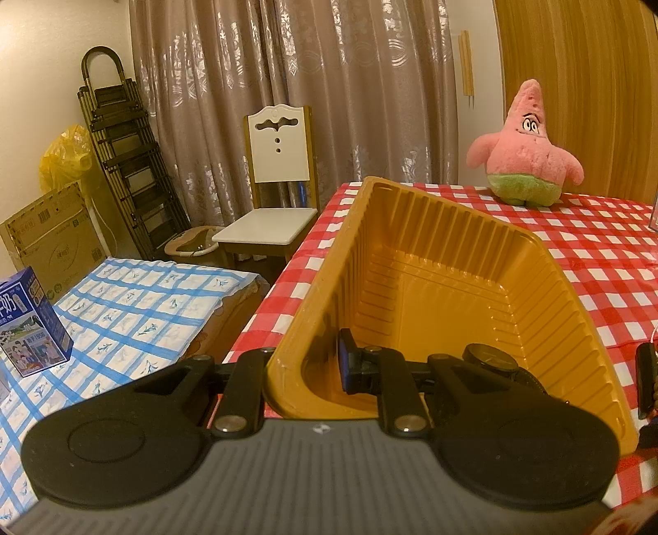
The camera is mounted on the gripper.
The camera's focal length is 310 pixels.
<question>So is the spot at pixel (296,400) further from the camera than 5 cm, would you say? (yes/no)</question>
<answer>yes</answer>
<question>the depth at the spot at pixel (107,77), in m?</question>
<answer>approximately 1.391 m</answer>
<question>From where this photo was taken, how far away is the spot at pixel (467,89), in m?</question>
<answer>approximately 0.806 m</answer>
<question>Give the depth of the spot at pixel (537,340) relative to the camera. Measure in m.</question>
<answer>approximately 0.216 m</answer>
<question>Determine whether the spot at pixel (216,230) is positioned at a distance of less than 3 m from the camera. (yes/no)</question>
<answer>yes</answer>
